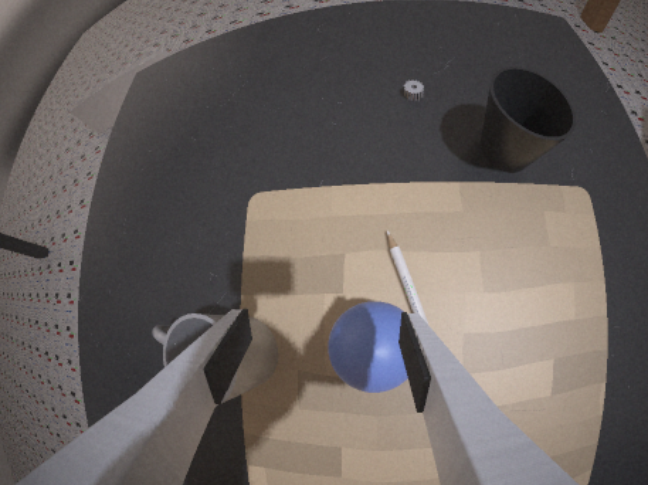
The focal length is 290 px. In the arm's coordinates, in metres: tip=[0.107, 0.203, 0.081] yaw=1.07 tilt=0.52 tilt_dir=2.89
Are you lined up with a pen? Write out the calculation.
Pen: at (406, 278)
Where the gripper would land: (344, 323)
Offset right in the image ~ 0.043 m
Offset up in the image ~ 0.034 m
Image right, in the arm's axes = (cos(yaw), sin(yaw)) = (cos(1.07), sin(1.07)) = (0.480, 0.877)
Image up, in the arm's axes = (-sin(yaw), cos(yaw)) = (-0.877, 0.480)
Move = offset right * image right + offset up * image up = 0.043 * (0.480, 0.877) + 0.034 * (-0.877, 0.480) = (-0.009, 0.054) m
New position = tip + move = (0.107, 0.203) + (-0.009, 0.054) = (0.098, 0.257) m
Distance to move = sqrt((-0.009)**2 + 0.054**2) = 0.055 m
Lined up (within 0.02 m)? 0.055 >= 0.02, so no
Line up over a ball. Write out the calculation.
Ball: at (367, 348)
Where the gripper would land: (344, 323)
Offset right in the image ~ 0.016 m
Offset up in the image ~ -0.015 m
Image right, in the arm's axes = (cos(yaw), sin(yaw)) = (cos(1.07), sin(1.07)) = (0.480, 0.877)
Image up, in the arm's axes = (-sin(yaw), cos(yaw)) = (-0.877, 0.480)
Move = offset right * image right + offset up * image up = 0.016 * (0.480, 0.877) + (-0.015) * (-0.877, 0.480) = (0.021, 0.007) m
New position = tip + move = (0.107, 0.203) + (0.021, 0.007) = (0.128, 0.210) m
Distance to move = sqrt(0.021**2 + 0.007**2) = 0.022 m
Lined up already (within 0.02 m)? 0.022 >= 0.02, so no
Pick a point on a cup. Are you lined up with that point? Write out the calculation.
Cup: at (531, 112)
Where the gripper would land: (344, 323)
Offset right in the image ~ 0.176 m
Offset up in the image ~ 0.186 m
Image right, in the arm's axes = (cos(yaw), sin(yaw)) = (cos(1.07), sin(1.07)) = (0.480, 0.877)
Image up, in the arm's axes = (-sin(yaw), cos(yaw)) = (-0.877, 0.480)
Move = offset right * image right + offset up * image up = 0.176 * (0.480, 0.877) + 0.186 * (-0.877, 0.480) = (-0.079, 0.244) m
New position = tip + move = (0.107, 0.203) + (-0.079, 0.244) = (0.028, 0.447) m
Distance to move = sqrt((-0.079)**2 + 0.244**2) = 0.256 m
Lined up (within 0.02 m)? 0.256 >= 0.02, so no
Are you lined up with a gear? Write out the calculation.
Gear: at (413, 90)
Where the gripper would land: (344, 323)
Offset right in the image ~ 0.063 m
Offset up in the image ~ 0.231 m
Image right, in the arm's axes = (cos(yaw), sin(yaw)) = (cos(1.07), sin(1.07)) = (0.480, 0.877)
Image up, in the arm's axes = (-sin(yaw), cos(yaw)) = (-0.877, 0.480)
Move = offset right * image right + offset up * image up = 0.063 * (0.480, 0.877) + 0.231 * (-0.877, 0.480) = (-0.172, 0.166) m
New position = tip + move = (0.107, 0.203) + (-0.172, 0.166) = (-0.065, 0.369) m
Distance to move = sqrt((-0.172)**2 + 0.166**2) = 0.239 m
Lined up (within 0.02 m)? 0.239 >= 0.02, so no
